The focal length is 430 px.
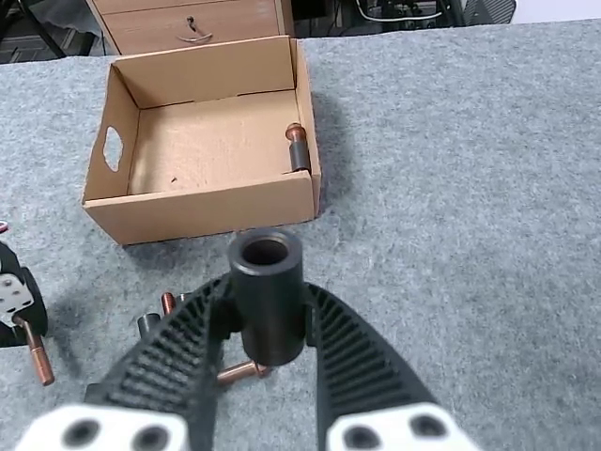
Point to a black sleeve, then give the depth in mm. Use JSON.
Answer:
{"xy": [267, 292], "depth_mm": 113}

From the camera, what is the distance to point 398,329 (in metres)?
0.328

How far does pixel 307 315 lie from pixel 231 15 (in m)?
1.174

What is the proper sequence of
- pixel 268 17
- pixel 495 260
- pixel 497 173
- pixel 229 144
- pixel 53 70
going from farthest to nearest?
1. pixel 268 17
2. pixel 53 70
3. pixel 229 144
4. pixel 497 173
5. pixel 495 260

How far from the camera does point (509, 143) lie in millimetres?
409

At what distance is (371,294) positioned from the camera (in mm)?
345

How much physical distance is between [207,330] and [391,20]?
5.447 feet

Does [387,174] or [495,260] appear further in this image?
[387,174]

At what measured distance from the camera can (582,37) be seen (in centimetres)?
47.2

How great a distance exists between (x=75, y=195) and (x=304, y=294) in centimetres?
38.4

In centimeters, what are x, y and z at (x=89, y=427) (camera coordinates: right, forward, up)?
(-3.6, 7.6, -3.7)

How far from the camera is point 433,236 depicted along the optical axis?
14.42 inches

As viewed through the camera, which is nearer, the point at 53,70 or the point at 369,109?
the point at 369,109

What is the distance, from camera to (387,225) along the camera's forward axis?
0.378m

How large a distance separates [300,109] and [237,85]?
78 millimetres

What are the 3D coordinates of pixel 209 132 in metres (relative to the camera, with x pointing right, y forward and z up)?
(-0.092, 0.457, 0.094)

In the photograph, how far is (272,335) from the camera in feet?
0.408

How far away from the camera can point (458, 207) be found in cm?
37.9
